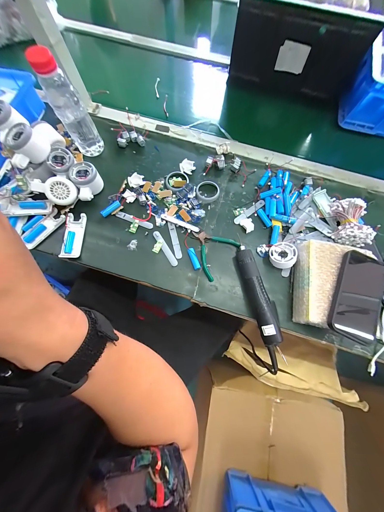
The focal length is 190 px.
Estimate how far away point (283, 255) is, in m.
0.40
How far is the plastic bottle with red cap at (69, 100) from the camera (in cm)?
40.6
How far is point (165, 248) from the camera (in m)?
0.43
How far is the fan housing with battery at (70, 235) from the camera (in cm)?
42.3
